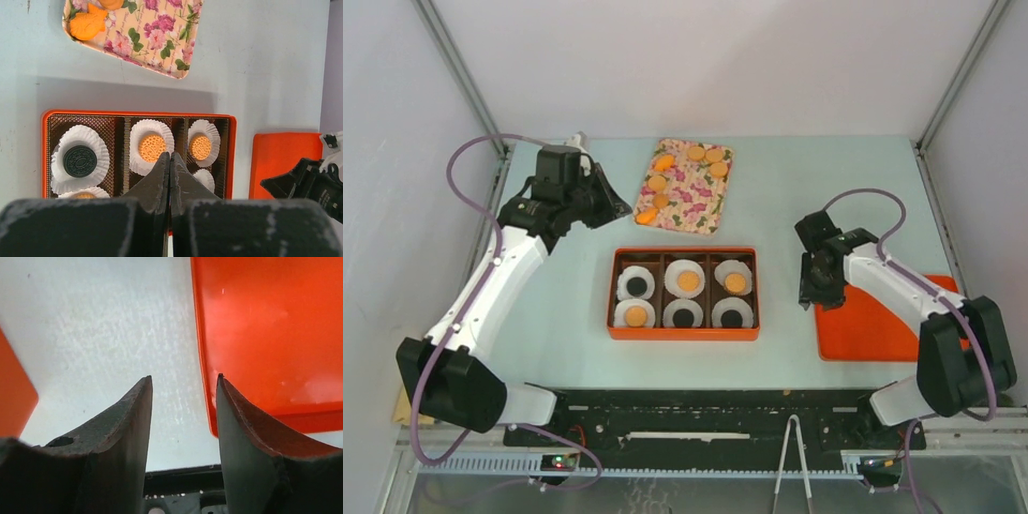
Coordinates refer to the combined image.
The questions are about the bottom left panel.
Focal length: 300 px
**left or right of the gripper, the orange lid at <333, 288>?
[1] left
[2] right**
2

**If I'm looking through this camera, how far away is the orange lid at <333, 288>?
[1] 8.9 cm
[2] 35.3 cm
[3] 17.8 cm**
3

